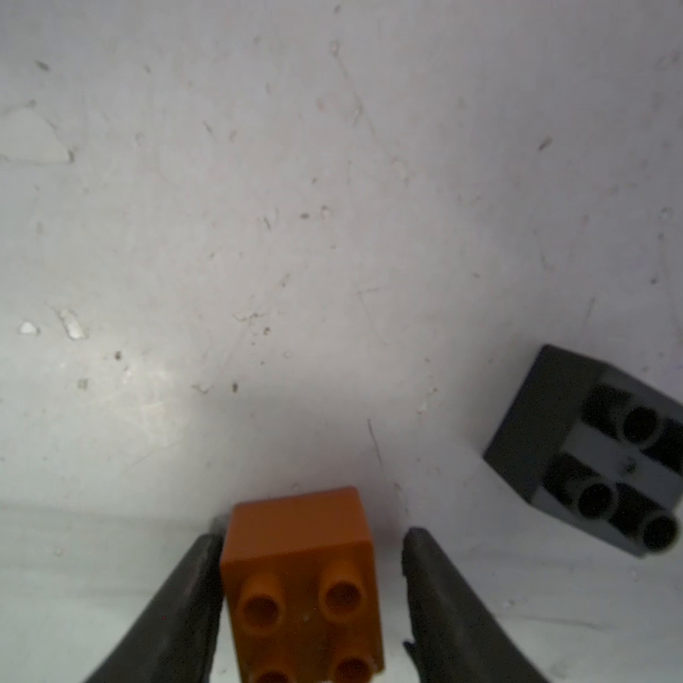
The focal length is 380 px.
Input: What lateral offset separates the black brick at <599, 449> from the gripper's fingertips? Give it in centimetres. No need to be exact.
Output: I'd say 6 cm right.
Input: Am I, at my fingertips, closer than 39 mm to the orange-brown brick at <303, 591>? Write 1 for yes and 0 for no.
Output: 1
